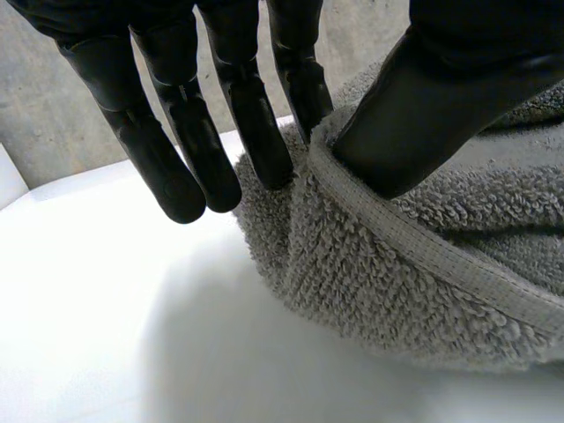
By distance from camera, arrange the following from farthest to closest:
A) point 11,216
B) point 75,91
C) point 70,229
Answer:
point 75,91, point 11,216, point 70,229

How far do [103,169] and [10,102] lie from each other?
0.575ft

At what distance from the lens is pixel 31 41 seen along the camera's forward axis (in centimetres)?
52.6

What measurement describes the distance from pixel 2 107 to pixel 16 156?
0.081m

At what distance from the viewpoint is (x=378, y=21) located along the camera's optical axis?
0.602 m

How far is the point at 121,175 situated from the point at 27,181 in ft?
0.780

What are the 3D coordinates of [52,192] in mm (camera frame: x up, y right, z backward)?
(33, -347, -517)

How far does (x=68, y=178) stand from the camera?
59.1 cm

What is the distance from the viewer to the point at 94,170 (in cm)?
59.3

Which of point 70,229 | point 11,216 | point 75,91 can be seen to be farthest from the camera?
point 75,91

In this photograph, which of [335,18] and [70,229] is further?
[335,18]

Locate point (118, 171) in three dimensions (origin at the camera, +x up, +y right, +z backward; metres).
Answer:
(0.066, -0.253, -0.530)

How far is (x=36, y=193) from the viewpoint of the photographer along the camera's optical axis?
0.547 meters

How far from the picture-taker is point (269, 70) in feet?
1.981

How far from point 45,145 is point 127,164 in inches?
6.20

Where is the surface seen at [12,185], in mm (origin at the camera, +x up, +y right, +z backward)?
(47, -436, -553)

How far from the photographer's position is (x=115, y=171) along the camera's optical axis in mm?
536

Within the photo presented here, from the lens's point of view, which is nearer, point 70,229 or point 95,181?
point 70,229

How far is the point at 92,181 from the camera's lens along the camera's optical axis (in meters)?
0.510

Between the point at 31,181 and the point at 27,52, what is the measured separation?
212 mm

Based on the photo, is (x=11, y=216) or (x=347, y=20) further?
(x=347, y=20)

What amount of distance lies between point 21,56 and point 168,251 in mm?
509

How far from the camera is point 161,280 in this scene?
0.215m
